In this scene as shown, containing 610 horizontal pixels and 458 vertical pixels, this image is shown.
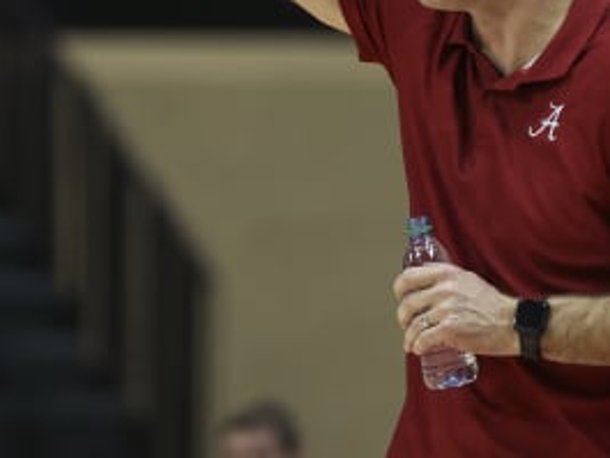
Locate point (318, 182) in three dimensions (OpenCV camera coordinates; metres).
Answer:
(0.07, -0.23, 30.69)

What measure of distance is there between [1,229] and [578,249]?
20945 mm

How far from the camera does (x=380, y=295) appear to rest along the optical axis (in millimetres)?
30534

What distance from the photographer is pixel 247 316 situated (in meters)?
30.4

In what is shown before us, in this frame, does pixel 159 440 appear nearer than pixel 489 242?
No

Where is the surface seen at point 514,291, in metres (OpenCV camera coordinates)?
(0.27, 0.08, 8.10)

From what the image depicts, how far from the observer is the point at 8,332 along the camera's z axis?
27359 mm

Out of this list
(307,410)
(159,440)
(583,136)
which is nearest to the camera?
(583,136)

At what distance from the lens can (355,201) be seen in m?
30.7

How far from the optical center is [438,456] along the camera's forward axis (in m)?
8.24

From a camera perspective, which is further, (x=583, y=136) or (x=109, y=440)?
(x=109, y=440)

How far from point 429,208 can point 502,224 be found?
27cm

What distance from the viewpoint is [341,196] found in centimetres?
3069

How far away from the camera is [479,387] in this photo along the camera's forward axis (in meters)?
8.15

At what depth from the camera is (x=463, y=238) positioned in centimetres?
826

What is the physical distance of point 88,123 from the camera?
90.2ft

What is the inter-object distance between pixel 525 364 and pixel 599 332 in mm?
302

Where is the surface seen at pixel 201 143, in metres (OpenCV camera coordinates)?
(-0.51, -0.42, 30.70)

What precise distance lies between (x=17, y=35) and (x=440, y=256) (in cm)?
2044

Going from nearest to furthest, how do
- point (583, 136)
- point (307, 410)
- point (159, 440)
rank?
point (583, 136) → point (159, 440) → point (307, 410)

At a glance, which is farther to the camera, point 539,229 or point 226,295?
point 226,295

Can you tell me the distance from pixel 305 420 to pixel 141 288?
235 centimetres

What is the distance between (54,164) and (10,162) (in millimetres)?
898
